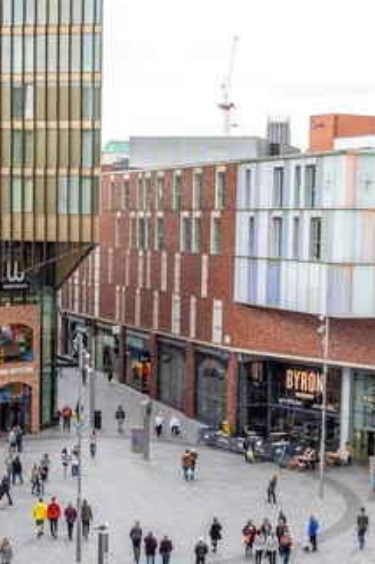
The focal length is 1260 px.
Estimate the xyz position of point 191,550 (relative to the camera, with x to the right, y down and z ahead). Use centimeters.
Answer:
(15, 853, 3954)

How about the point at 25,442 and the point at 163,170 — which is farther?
the point at 163,170

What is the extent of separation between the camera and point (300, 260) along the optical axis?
55.8 metres

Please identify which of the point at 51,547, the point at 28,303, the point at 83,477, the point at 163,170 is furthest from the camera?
the point at 163,170

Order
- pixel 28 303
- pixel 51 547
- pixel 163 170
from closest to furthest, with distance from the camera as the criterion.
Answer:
pixel 51 547 → pixel 28 303 → pixel 163 170

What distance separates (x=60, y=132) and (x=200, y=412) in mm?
17802

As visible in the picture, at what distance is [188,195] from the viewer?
224 feet

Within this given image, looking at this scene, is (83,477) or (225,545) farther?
(83,477)

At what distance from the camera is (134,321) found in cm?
7924

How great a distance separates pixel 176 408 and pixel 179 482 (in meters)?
20.8

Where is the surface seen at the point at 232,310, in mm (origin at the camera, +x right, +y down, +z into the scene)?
(2192, 1424, 61927)

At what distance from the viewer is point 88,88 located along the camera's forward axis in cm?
5858

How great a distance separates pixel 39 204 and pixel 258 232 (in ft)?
33.9

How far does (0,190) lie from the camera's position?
193 ft

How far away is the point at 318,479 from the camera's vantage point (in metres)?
52.7

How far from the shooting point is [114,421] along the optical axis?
67.4 m

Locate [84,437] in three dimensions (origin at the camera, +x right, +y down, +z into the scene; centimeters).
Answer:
(-512, 775, 6250)

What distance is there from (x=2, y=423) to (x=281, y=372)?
1393 centimetres

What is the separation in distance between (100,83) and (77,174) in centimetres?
429

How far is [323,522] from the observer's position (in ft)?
146

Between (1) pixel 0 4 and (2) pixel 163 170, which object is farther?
(2) pixel 163 170

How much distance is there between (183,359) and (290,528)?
91.3 feet

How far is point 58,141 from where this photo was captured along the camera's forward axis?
58.8 meters
